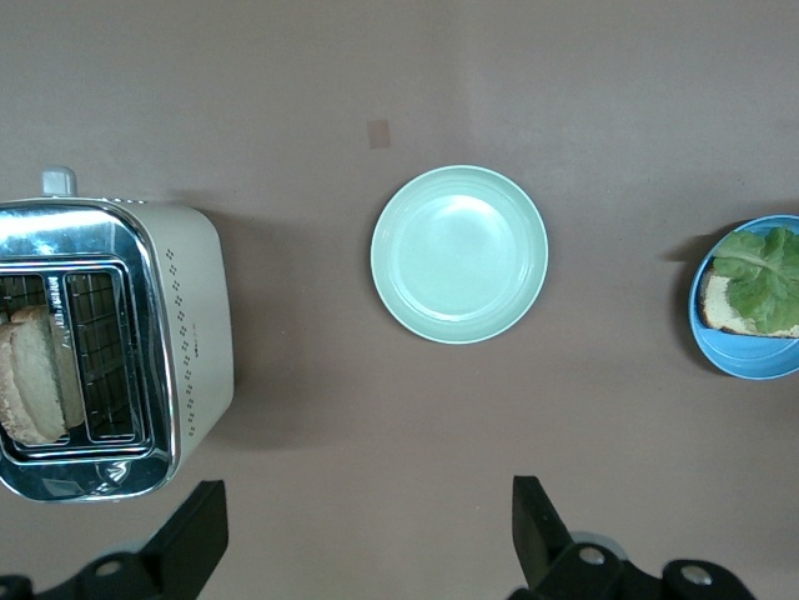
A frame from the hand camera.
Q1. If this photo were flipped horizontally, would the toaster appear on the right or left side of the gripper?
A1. Right

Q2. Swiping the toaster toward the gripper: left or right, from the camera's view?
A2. Right

